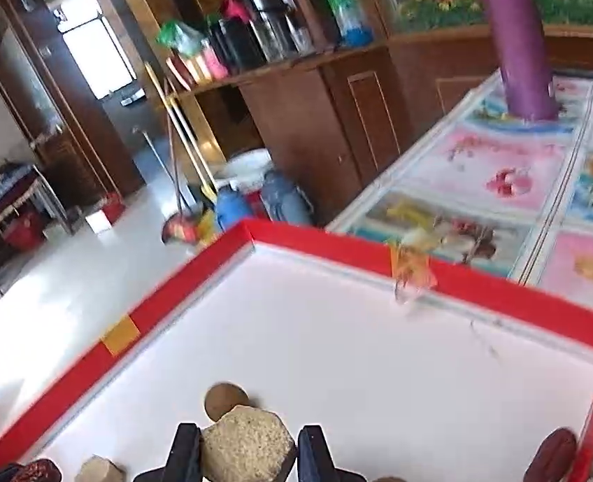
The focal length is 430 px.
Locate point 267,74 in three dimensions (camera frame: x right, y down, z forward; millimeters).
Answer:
(-92, -617, 1505)

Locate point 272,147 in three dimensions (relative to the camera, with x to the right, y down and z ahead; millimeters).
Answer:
(-93, -388, 1761)

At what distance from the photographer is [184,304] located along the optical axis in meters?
0.29

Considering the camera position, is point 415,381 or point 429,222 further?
point 429,222

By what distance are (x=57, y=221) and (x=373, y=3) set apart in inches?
127.51

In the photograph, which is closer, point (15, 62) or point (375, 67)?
point (375, 67)

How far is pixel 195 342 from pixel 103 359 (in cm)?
6.2

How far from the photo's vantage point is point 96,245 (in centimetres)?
284.3

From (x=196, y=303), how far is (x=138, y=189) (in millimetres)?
3583

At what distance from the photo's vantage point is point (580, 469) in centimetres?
11.4

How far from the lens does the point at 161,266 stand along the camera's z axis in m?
2.17

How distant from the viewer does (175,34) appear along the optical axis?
5.566 ft

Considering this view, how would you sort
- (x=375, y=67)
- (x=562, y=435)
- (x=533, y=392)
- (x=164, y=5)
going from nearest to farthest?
(x=562, y=435) < (x=533, y=392) < (x=375, y=67) < (x=164, y=5)

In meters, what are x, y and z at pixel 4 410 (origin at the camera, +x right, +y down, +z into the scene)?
(-1.383, 0.750, 1.581)

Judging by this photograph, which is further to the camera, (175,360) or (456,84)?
(456,84)

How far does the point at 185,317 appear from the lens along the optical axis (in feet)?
0.94

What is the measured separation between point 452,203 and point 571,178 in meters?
0.11

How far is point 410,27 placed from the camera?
1.30 meters

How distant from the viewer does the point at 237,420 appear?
11.3 centimetres

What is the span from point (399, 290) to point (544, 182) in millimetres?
190

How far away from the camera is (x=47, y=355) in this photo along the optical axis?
1.84 metres

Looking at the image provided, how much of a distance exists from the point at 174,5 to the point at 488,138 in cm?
190.0

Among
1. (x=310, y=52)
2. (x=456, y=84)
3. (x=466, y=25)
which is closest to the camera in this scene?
(x=466, y=25)
